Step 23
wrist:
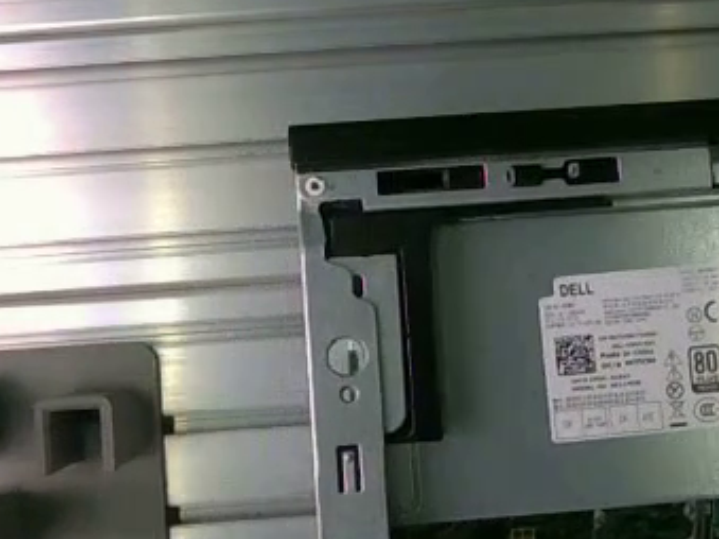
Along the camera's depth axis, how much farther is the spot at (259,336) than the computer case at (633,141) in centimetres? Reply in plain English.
Just about 16.3 centimeters.
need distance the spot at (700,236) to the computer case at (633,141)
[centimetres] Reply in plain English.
I'd say 3.3 centimeters.
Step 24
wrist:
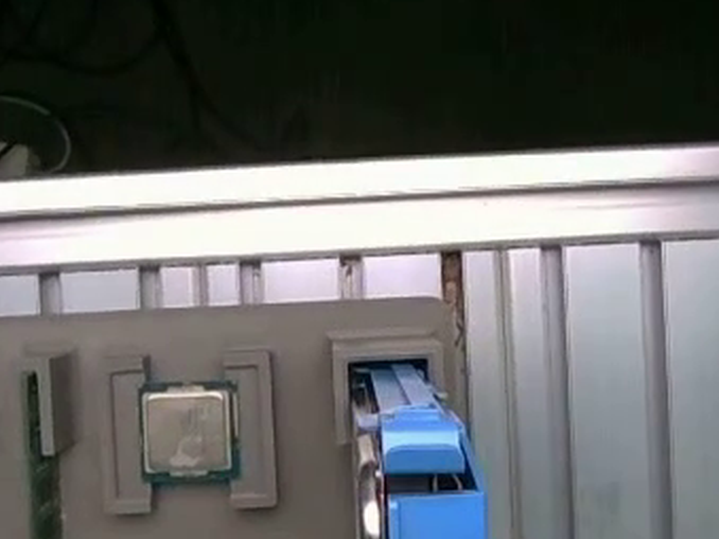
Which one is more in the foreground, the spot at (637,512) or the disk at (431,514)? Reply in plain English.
The disk at (431,514) is closer.
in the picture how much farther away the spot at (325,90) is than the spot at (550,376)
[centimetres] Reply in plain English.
Approximately 83.2 centimeters.
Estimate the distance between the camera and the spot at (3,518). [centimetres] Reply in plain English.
Close to 32.2 centimeters.
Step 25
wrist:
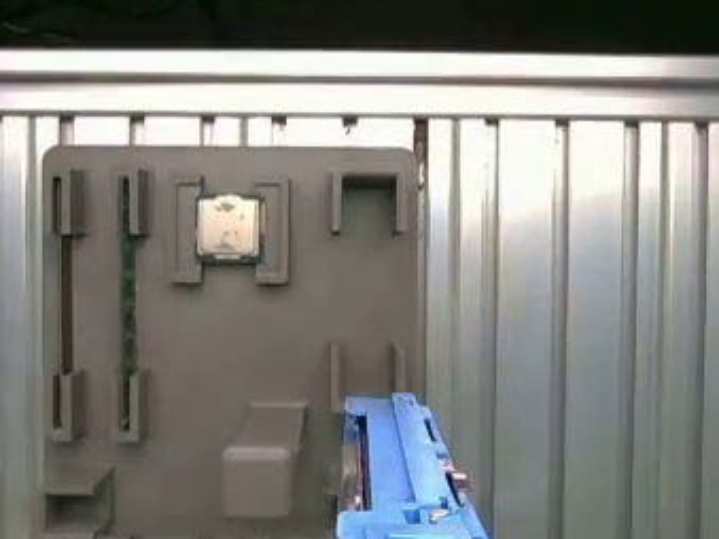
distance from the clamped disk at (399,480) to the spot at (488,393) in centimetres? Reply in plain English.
About 31.2 centimeters apart.
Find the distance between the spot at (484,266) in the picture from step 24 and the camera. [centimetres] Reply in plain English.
Roughly 33.5 centimeters.
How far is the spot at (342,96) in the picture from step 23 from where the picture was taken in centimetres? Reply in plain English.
Roughly 37.9 centimeters from the viewpoint.
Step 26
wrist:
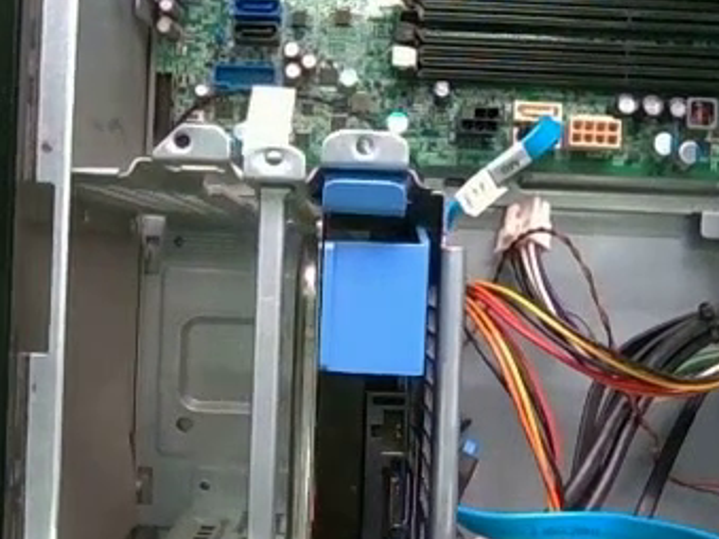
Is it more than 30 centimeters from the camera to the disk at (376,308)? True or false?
false
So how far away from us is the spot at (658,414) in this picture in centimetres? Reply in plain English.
The spot at (658,414) sits about 32.2 centimeters away.
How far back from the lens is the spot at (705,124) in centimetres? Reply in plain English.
Roughly 30.3 centimeters.
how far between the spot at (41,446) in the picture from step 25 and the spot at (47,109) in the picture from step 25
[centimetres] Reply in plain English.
About 18.7 centimeters, straight-line.
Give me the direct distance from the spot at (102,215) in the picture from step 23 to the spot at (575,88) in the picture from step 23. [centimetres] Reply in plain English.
It comes to 22.1 centimeters.
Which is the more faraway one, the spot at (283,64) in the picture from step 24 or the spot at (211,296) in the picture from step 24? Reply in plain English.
The farther one is the spot at (283,64) in the picture from step 24.
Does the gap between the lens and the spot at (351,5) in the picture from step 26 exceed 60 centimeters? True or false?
false
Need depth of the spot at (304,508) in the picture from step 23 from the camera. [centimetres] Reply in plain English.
It's 37.0 centimeters away.
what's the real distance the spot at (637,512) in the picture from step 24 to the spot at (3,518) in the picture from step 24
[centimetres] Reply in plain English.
Just about 25.0 centimeters.
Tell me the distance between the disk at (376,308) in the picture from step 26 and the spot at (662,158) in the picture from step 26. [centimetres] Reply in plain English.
The distance is about 18.4 centimeters.
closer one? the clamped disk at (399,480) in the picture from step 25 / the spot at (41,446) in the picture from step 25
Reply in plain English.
The clamped disk at (399,480) in the picture from step 25 is closer.
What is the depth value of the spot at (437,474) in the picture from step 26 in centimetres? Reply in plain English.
It's about 17.6 centimeters away.
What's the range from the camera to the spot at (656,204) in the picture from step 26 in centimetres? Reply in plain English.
Roughly 31.9 centimeters.
